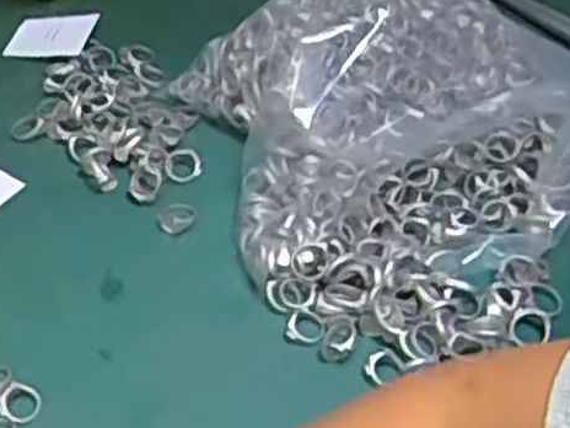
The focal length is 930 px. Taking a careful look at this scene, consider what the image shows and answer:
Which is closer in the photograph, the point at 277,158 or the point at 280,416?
the point at 280,416

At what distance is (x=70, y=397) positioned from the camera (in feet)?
1.768

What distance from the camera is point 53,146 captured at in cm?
69.1

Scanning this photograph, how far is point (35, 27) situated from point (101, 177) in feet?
0.658

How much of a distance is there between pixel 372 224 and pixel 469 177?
92 mm

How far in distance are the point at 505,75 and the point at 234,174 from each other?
226 millimetres

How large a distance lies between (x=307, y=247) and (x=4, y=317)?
19.6cm

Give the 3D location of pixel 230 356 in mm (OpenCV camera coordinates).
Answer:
(-34, 87, 569)

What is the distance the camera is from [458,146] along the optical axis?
67.8 cm

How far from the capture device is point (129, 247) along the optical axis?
0.623 meters

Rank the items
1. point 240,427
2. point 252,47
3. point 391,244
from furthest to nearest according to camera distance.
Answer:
point 252,47
point 391,244
point 240,427

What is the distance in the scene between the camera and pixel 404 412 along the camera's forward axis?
1.362 ft

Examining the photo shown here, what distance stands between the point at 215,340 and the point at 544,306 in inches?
8.16

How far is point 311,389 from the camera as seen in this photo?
1.807ft

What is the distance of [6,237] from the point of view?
24.76 inches

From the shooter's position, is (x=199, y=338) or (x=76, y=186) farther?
(x=76, y=186)

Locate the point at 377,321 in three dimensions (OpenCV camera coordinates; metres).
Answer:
(0.056, 0.066, 0.575)

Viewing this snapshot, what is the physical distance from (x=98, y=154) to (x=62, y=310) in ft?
0.440

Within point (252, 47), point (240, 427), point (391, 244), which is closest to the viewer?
point (240, 427)

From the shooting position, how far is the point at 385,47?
0.761 m

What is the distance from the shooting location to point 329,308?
578 mm

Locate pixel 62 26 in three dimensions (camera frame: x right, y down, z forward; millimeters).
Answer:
(-193, -162, 790)
